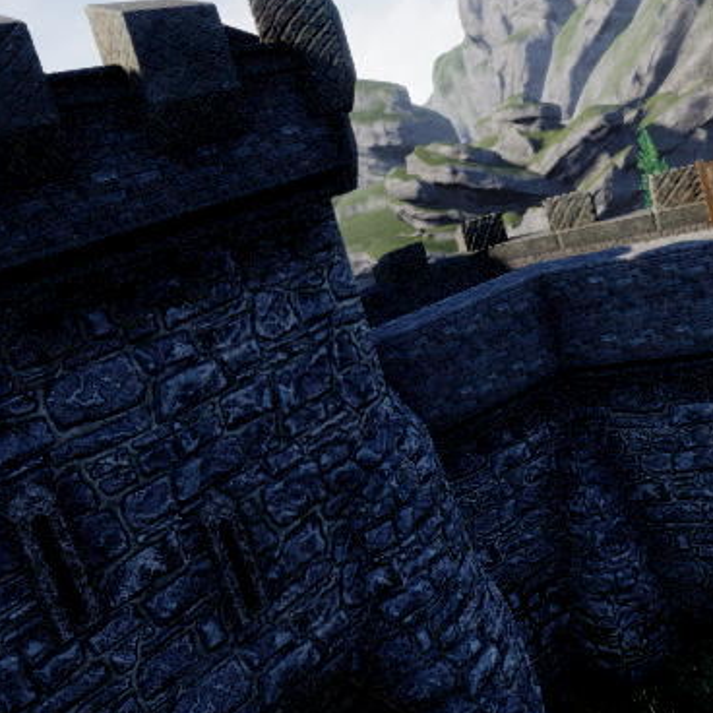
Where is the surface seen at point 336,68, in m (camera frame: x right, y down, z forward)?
(-0.33, -4.58, 9.20)

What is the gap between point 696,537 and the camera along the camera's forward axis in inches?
670

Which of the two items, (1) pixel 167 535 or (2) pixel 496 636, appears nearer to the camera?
(1) pixel 167 535

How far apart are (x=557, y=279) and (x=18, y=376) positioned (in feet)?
38.6

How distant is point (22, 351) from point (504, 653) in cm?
1026

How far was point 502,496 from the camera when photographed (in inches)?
647

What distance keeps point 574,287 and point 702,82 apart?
236 feet

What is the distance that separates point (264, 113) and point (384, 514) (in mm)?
7113

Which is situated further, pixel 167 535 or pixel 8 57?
pixel 167 535

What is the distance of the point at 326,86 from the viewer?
932 cm

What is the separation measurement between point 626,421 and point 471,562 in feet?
20.9

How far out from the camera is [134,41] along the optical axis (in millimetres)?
7299

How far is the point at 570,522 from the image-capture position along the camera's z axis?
17.1 meters

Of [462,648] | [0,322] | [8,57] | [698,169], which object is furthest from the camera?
[698,169]

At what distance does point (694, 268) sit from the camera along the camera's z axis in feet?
45.4

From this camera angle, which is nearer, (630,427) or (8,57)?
(8,57)

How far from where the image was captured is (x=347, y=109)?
9.99 m

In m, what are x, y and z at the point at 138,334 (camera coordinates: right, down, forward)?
(-3.08, -0.37, 8.79)

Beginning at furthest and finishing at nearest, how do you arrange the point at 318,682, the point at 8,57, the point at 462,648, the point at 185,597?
1. the point at 462,648
2. the point at 318,682
3. the point at 185,597
4. the point at 8,57

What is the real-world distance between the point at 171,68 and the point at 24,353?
162 inches

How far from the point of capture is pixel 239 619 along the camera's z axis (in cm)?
1013

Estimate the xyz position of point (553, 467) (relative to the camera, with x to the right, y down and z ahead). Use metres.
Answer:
(5.10, 2.73, 16.89)

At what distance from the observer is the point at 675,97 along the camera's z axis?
237 feet
